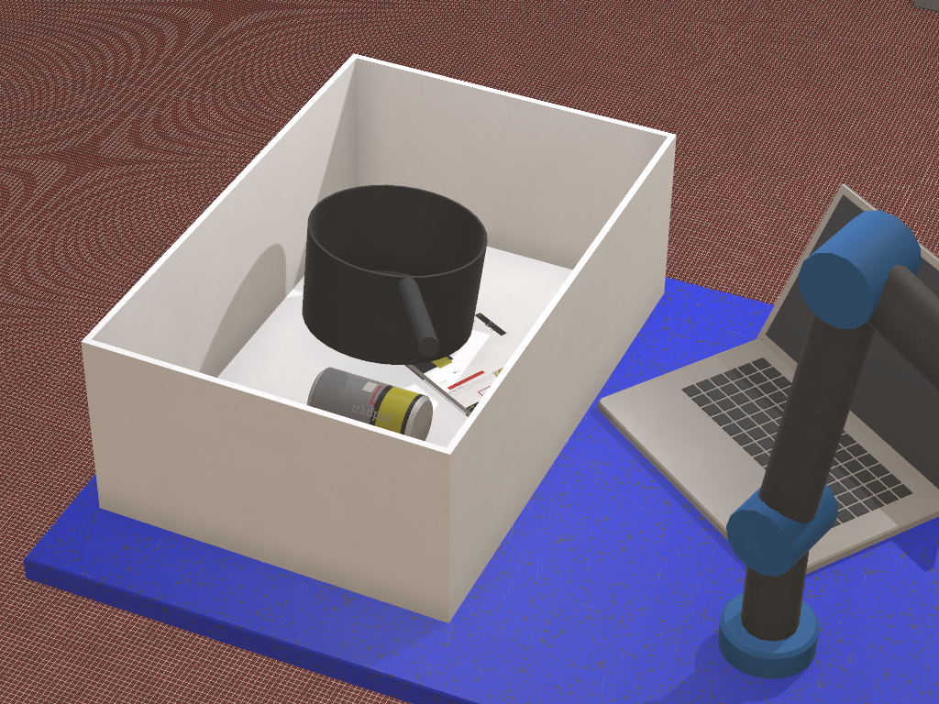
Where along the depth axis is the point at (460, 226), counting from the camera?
The point at (460, 226) is at a depth of 2.73 metres.
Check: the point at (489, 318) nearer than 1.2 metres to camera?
No.
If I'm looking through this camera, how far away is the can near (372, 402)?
The camera sees the can near (372, 402) at a depth of 2.55 metres.
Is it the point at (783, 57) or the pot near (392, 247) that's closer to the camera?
Of the point at (783, 57) and the pot near (392, 247), the lower depth value goes to the pot near (392, 247).
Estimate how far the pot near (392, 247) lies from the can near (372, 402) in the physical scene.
The pot near (392, 247) lies at a distance from the can near (372, 402) of about 0.30 metres.
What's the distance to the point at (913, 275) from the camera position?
The camera is separated from the point at (913, 275) by 2.02 metres.
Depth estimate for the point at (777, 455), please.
Looking through the camera, the point at (777, 455) is about 2.18 metres away.
